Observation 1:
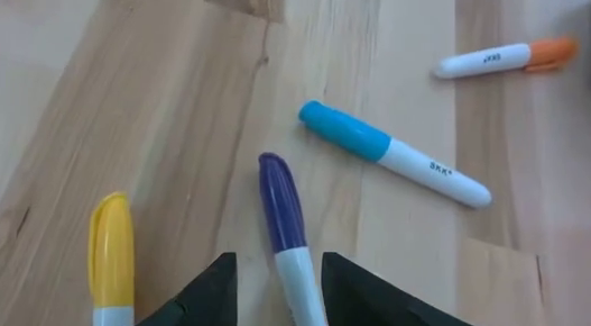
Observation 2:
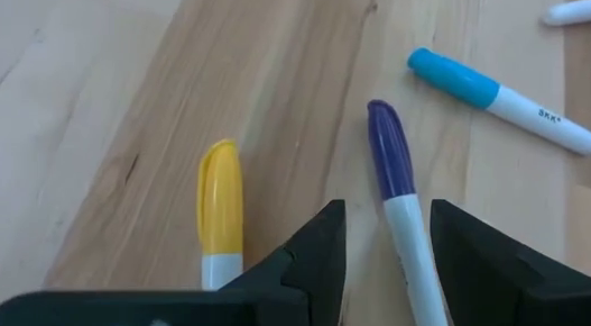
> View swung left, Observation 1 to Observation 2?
yes
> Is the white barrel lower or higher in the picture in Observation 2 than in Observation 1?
higher
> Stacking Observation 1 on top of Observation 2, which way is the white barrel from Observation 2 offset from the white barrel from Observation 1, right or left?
right
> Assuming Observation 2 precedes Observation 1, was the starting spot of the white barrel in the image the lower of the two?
no
